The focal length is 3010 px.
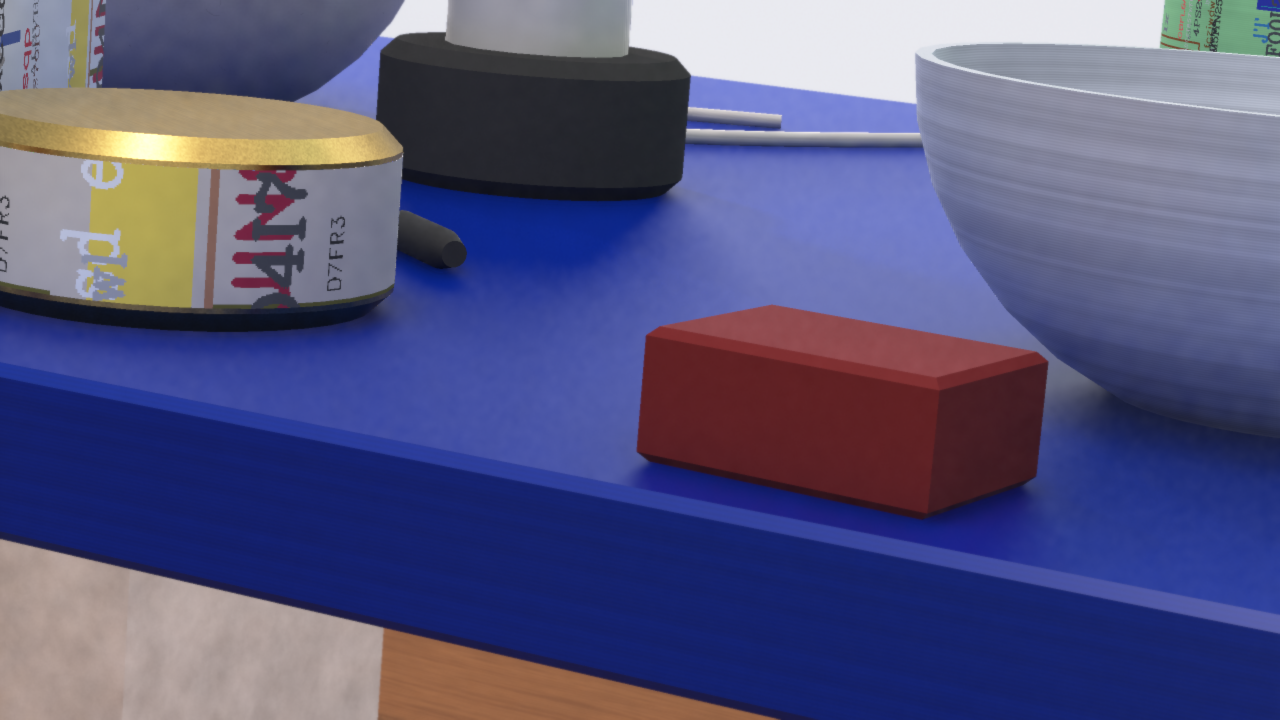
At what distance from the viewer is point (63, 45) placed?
653 millimetres

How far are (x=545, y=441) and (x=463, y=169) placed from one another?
0.29 m

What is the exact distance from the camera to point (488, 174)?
0.75m

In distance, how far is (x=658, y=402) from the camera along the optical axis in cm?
45.9

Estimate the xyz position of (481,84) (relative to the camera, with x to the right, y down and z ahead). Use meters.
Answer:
(-0.039, -0.069, 0.748)

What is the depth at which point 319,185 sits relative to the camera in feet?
1.78

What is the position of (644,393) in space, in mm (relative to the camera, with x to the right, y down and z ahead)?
(1, 5, 460)

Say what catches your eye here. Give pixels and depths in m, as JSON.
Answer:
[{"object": "block", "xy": [842, 409], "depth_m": 0.442}, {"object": "can", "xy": [194, 210], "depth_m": 0.532}]

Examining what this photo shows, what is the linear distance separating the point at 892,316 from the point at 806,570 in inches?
7.65

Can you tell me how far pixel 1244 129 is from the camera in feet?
1.56

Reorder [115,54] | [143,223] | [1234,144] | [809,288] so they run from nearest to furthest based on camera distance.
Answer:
[1234,144] < [143,223] < [809,288] < [115,54]

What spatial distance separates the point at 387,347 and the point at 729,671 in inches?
4.96

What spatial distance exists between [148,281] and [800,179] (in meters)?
0.34

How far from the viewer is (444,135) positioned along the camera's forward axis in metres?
0.75

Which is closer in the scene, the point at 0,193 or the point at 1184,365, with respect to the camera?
the point at 1184,365

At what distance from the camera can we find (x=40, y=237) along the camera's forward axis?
53.6 cm

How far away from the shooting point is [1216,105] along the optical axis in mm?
613

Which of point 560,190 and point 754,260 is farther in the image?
point 560,190
